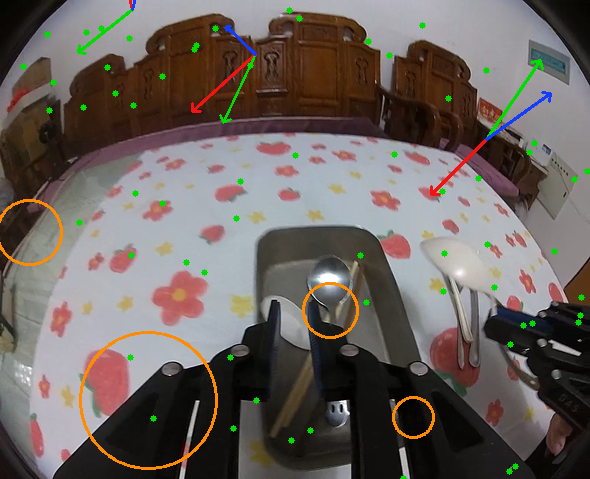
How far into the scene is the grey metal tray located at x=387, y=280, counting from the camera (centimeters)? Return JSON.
{"estimate_cm": 19.6}
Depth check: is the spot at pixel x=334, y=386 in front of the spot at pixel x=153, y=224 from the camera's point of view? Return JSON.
{"estimate": true}
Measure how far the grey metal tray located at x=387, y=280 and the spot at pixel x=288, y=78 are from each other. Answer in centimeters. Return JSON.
{"estimate_cm": 117.6}
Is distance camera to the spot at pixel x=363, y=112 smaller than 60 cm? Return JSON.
{"estimate": false}
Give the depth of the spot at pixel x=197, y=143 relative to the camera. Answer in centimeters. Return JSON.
{"estimate_cm": 51.5}
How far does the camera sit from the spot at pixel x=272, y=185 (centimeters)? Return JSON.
{"estimate_cm": 37.1}
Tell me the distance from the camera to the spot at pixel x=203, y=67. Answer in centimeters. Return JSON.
{"estimate_cm": 82.9}
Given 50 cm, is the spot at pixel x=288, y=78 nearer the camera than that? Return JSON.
{"estimate": false}
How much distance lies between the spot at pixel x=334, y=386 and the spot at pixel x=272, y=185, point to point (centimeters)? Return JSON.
{"estimate_cm": 34.8}
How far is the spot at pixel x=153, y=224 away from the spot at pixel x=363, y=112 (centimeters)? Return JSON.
{"estimate_cm": 119.6}
